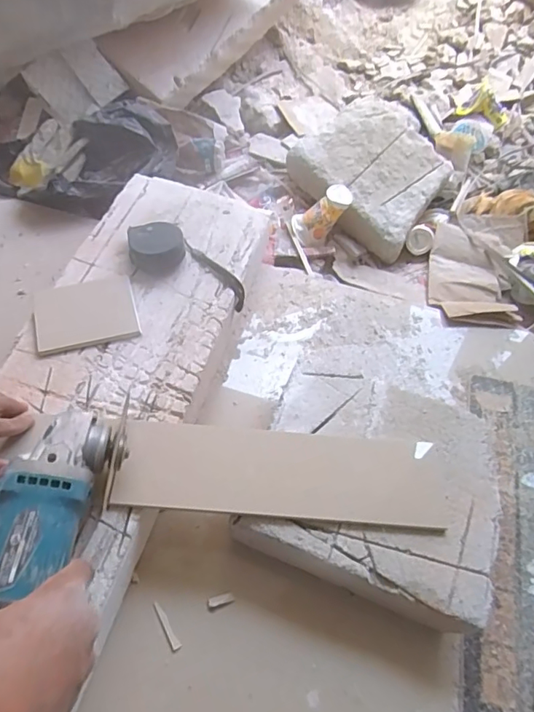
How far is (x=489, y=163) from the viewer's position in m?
0.91

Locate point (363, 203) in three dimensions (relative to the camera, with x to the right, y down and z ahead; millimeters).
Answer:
(147, -235, 768)

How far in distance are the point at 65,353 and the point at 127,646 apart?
283mm

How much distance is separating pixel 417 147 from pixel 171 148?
394 mm

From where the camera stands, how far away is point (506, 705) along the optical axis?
0.44m

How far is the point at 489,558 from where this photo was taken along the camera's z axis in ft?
1.46

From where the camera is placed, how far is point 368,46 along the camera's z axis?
1042 mm

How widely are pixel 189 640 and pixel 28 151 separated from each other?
736 millimetres

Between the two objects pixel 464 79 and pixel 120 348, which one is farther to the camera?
pixel 464 79

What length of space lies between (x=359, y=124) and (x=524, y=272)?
351 millimetres

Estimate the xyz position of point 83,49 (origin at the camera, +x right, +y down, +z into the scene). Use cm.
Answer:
(-29.7, -49.6, 79.2)

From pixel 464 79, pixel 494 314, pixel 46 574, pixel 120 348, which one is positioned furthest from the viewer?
pixel 464 79

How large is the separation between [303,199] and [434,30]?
572 millimetres

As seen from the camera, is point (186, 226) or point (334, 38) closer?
point (186, 226)

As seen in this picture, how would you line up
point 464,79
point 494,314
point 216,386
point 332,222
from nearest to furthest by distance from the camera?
point 216,386, point 494,314, point 332,222, point 464,79

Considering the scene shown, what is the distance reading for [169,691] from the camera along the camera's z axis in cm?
44.1

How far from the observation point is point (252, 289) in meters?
0.68

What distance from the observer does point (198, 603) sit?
1.556 feet

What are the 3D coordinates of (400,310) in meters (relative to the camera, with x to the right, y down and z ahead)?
(0.178, -0.062, 0.675)

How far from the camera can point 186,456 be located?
469mm

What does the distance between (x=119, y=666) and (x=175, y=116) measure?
78.5 centimetres

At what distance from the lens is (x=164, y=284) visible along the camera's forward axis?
22.98 inches
